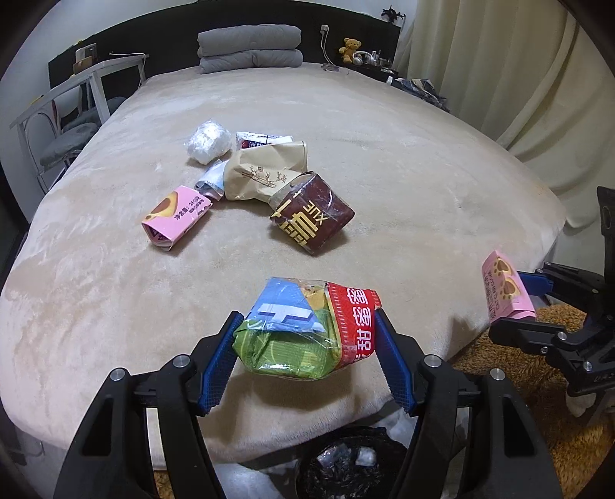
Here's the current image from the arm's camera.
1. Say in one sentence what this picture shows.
A robot gripper holds a crumpled, colorful wrapper over a bed with other discarded packaging on it, while a second gripper at the right holds a pink packet.
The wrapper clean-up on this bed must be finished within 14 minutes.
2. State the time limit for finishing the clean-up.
The clean-up must be finished within 14 minutes.
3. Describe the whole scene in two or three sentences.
A large beige bed with a dark headboard and folded grey bedding at its far end fills most of the view, with several crumpled wrappers lying on it. Black and blue gripper fingers in front hold a wrapper above a dark-lined container, and another gripper holds a packet at the right. Pale curtains hang on the right, and a white desk and a chair stand on the left.
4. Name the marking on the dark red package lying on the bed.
Gold lettering
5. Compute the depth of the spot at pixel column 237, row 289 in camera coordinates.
Around 17.2 cm.
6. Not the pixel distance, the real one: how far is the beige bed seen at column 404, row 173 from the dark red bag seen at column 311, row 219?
Approximately 20.1 cm.
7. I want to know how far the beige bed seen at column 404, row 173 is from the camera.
31.2 cm, roughly.
